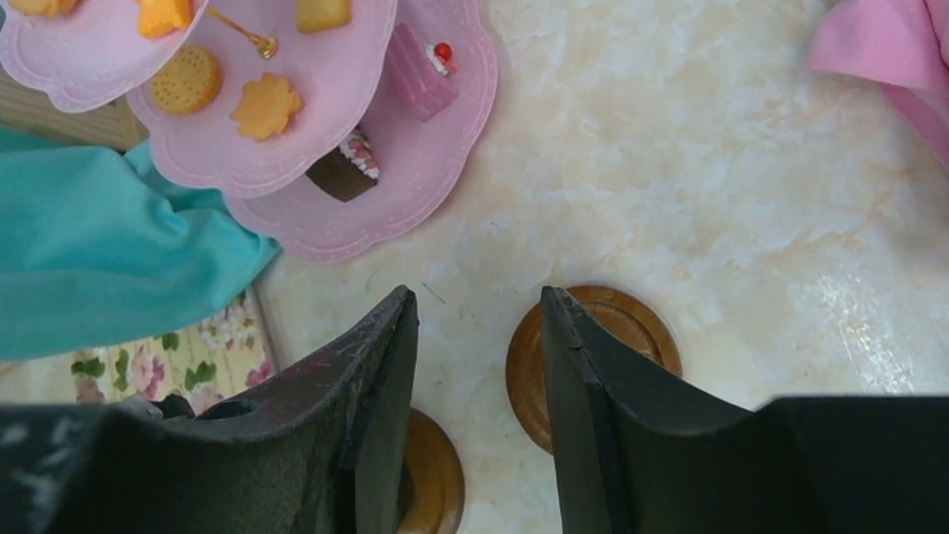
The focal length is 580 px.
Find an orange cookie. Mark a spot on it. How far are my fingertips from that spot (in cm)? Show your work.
Where the fingertips would meet: pixel (480, 296), depth ≈ 14.9 cm
Orange cookie: pixel (268, 101), depth ≈ 34.9 cm
Forward = object depth - fingertip depth = 34.9 - 14.9 = 20.0 cm
Right of the fingertips ≈ -13.4 cm
Down from the fingertips ≈ -9.0 cm
Distance = √(forward² + right² + down²) = √(20.0² + (-13.4)² + (-9.0)²) = 25.7 cm
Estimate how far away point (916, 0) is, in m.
0.297
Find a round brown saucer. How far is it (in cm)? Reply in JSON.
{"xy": [623, 315], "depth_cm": 35.4}
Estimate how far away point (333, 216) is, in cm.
45.0
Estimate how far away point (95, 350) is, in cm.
53.5
